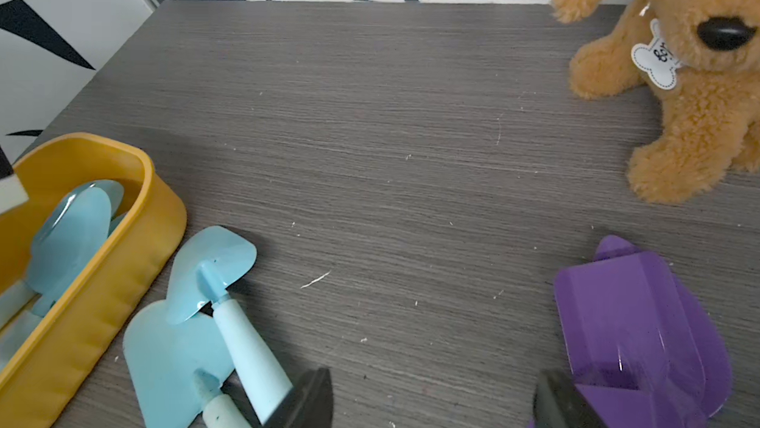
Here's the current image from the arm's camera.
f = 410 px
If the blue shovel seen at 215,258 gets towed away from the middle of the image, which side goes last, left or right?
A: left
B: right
B
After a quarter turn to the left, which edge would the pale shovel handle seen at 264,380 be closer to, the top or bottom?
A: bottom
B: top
A
